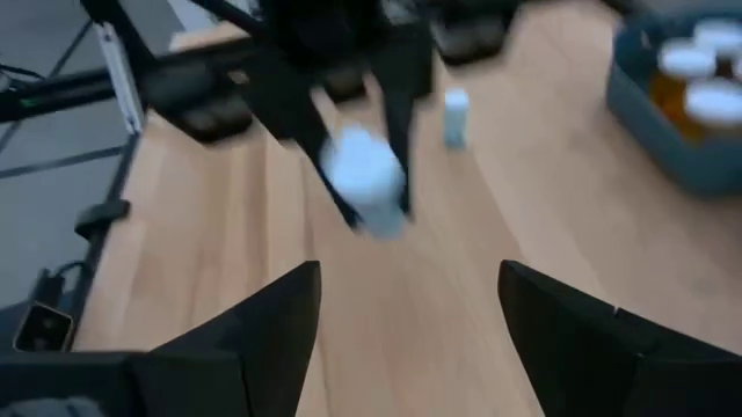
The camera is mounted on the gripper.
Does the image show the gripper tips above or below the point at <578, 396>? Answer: above
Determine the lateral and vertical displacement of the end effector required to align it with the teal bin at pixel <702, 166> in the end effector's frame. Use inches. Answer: right by 10.8, down by 0.8
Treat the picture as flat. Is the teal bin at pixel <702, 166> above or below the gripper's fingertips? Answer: above
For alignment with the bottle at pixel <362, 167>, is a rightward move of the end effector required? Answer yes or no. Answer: no
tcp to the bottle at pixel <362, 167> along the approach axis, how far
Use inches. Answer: 1.6
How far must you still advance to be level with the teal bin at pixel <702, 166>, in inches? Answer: 8.6
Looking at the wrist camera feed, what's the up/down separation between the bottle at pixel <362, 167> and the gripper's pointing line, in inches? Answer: up by 0.9
